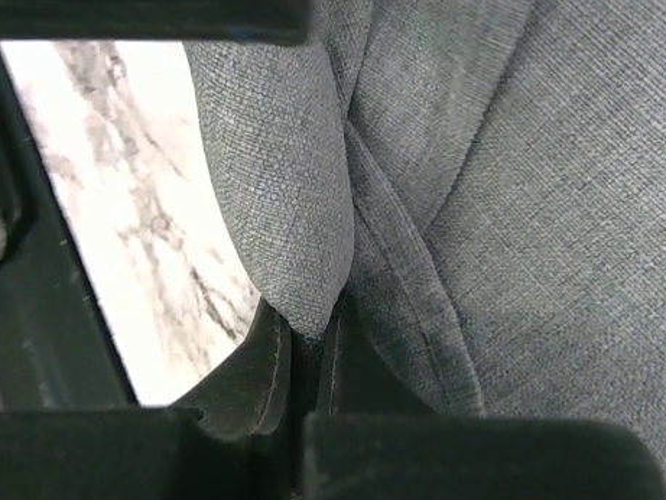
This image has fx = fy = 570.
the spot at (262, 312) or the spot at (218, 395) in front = spot at (218, 395)
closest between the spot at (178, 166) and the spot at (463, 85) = spot at (463, 85)
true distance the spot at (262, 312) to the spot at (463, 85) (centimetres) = 6.8
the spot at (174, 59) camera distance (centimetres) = 19.9
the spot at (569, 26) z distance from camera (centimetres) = 11.4
